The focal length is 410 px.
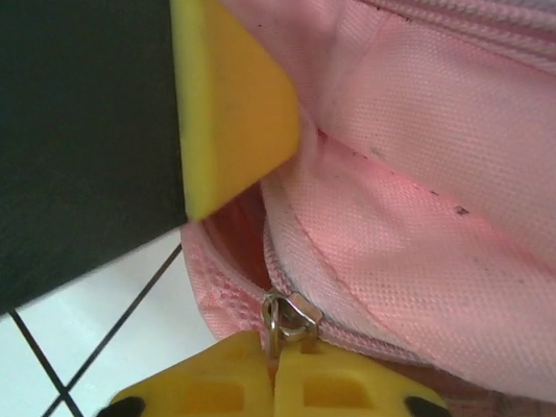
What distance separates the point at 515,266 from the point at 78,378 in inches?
7.93

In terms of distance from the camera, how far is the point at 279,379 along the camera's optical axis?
0.068 meters

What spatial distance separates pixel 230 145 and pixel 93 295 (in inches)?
7.28

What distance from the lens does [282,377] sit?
0.226 ft

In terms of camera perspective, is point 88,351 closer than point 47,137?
No

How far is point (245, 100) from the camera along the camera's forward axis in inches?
2.70

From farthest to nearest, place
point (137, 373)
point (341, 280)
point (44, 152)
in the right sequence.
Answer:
point (137, 373), point (341, 280), point (44, 152)

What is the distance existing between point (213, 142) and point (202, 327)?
0.143 metres

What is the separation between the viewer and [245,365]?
0.074m

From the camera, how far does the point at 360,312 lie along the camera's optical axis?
0.249 feet

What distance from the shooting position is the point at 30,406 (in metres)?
0.201

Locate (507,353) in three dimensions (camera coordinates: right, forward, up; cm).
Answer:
(3.6, 6.5, -2.3)

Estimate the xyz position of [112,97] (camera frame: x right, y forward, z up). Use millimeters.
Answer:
(-22, 53, 15)

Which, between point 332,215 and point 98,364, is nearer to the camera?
point 332,215

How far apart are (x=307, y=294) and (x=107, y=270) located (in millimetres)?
168

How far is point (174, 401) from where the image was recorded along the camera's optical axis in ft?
0.213

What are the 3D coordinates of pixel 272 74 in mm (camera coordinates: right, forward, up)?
(-1, 76, 25)

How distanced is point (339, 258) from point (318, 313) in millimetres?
12

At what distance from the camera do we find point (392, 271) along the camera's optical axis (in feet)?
0.251

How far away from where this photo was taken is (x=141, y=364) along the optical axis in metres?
0.190

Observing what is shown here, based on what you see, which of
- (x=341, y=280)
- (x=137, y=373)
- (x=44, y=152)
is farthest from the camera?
(x=137, y=373)

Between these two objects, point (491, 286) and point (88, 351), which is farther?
point (88, 351)

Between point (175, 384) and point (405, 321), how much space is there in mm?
40
